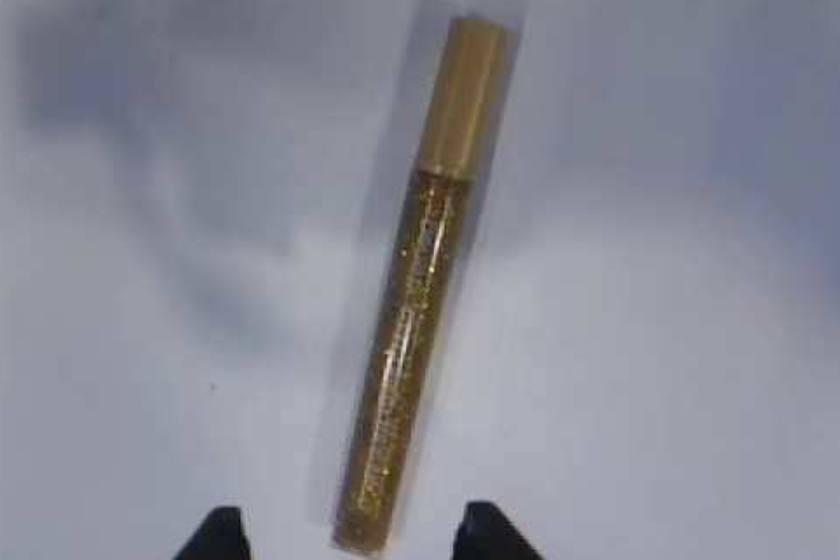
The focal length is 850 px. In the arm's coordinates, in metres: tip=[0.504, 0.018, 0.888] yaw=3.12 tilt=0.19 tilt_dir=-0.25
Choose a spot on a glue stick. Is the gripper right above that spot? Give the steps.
Glue stick: pixel (408, 334)
Where the gripper would land: (403, 326)
Offset right in the image ≈ 0.001 m
Offset up in the image ≈ -0.002 m
Image right, in the arm's axes = (cos(yaw), sin(yaw)) = (cos(3.12), sin(3.12)) = (-1.000, 0.022)
Image up, in the arm's axes = (-sin(yaw), cos(yaw)) = (-0.022, -1.000)
Move = offset right × image right + offset up × image up = 0.001 × (-1.000, 0.022) + (-0.002) × (-0.022, -1.000) = (-0.001, 0.002) m
Target = tip + move = (0.504, 0.018) + (-0.001, 0.002) = (0.503, 0.020) m
Distance to move = √((-0.001)² + 0.002²) = 0.002 m
Lined up (within 0.02 m)? 0.002 < 0.02, so yes
